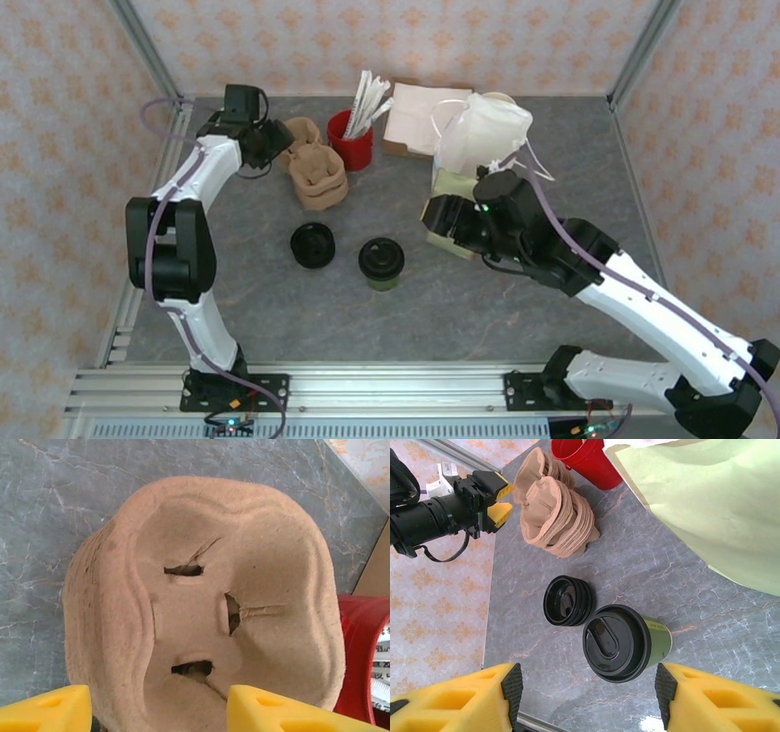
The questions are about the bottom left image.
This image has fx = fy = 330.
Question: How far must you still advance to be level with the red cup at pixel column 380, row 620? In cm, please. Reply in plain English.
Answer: The approach depth from the fingertips to the red cup at pixel column 380, row 620 is about 6.8 cm.

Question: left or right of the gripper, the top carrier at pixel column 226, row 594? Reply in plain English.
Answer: The lateral correction needed for the top carrier at pixel column 226, row 594 is to the right.

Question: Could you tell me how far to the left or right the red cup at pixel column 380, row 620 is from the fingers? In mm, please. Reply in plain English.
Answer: Relative to the jaws, the side-to-side position of the red cup at pixel column 380, row 620 is 109 mm to the right.

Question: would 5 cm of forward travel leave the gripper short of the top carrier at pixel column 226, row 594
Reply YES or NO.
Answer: YES

